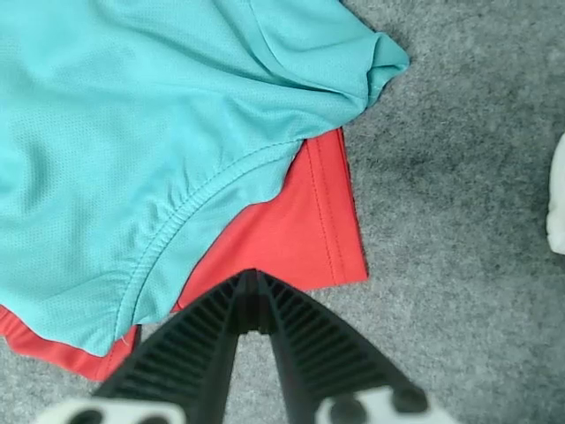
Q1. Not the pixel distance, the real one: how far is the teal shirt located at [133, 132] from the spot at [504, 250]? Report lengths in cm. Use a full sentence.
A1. Going straight from the teal shirt located at [133, 132] to the spot at [504, 250] covers 19.8 centimeters.

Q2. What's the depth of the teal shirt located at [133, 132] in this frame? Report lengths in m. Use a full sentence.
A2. Looking through the camera, the teal shirt located at [133, 132] is about 0.208 meters away.

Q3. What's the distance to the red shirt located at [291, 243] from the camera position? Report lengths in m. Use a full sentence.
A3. In this image, the depth of the red shirt located at [291, 243] is roughly 0.213 meters.

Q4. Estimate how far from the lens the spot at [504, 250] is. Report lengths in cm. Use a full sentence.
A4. The spot at [504, 250] sits 19.9 centimeters from the camera.

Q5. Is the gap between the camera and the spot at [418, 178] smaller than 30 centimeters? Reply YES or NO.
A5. YES.

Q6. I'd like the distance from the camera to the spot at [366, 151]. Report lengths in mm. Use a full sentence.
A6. Measured from the camera, the spot at [366, 151] is 206 millimeters away.

